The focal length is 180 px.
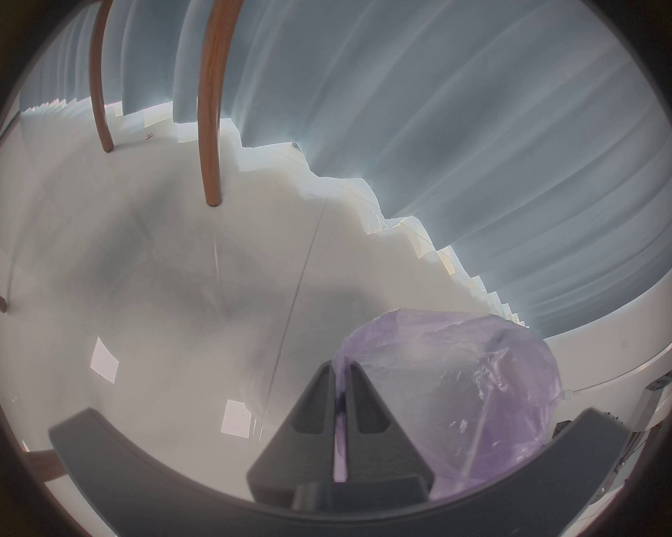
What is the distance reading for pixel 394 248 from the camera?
455 mm

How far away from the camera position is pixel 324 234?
1.185 ft

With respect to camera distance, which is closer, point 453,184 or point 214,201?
point 214,201

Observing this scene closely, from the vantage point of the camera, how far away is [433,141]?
0.941 feet

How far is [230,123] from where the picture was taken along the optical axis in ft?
1.196

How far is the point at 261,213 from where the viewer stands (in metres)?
0.311

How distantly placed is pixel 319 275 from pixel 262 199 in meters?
0.186

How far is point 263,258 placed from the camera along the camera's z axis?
282 mm

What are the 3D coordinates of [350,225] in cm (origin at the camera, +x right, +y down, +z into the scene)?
(3.3, -10.0, 40.7)

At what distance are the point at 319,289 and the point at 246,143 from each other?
330 millimetres

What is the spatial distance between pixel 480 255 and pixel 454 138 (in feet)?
1.357

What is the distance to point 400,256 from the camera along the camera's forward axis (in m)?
0.451

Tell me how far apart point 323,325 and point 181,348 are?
0.683 feet

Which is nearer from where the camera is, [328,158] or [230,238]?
[230,238]

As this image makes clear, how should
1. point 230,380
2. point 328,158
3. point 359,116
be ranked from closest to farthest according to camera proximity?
1. point 230,380
2. point 359,116
3. point 328,158

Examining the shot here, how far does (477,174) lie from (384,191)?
0.773 feet

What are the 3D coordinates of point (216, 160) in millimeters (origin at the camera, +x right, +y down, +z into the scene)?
(-165, -151, 200)

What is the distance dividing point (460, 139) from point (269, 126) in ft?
1.216

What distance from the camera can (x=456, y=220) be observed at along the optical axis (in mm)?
437

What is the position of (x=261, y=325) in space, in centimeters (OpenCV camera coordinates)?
(-10.5, 7.9, 24.2)

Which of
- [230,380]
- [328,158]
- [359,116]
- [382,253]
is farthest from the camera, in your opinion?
[382,253]

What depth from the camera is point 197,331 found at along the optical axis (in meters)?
0.197

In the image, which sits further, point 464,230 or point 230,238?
point 464,230
